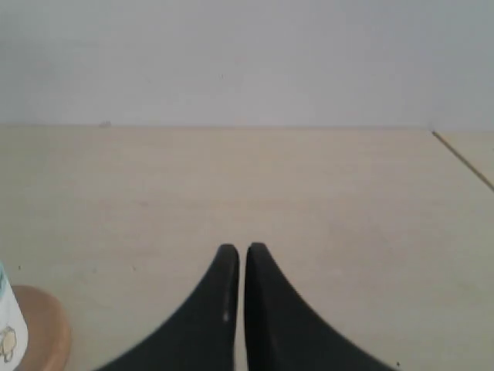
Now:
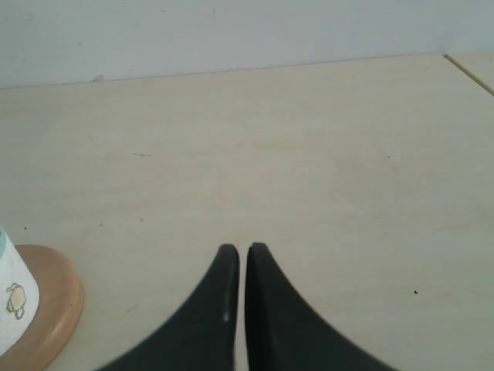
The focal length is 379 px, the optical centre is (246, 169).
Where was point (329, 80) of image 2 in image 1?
[324, 145]
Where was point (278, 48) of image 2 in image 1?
[279, 111]
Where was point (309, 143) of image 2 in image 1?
[302, 205]
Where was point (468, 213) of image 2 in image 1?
[448, 290]
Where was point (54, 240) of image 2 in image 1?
[47, 283]
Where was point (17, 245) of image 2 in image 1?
[13, 286]
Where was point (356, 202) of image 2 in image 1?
[343, 270]
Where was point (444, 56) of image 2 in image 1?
[432, 132]
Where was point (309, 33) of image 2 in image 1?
[309, 100]
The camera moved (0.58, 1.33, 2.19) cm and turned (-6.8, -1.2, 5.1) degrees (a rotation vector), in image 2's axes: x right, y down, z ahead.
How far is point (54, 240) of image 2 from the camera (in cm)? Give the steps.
Same point in image 1: (47, 283)
Lens distortion: small
Without the rotation = (47, 283) rotated by (6.8, 1.2, -5.1) degrees = (71, 251)
Disparity in x = 71 - 54 = 17 px
Pixels from centre = 71 - 246 = -175 px
Depth = (focal length * move right - pixels from centre * move ahead) / disparity = (379 * 0.58 - (-175) * 2.19) / 17 = (219.82 - (-383.25)) / 17 = 603.07 / 17 = 35.5 cm
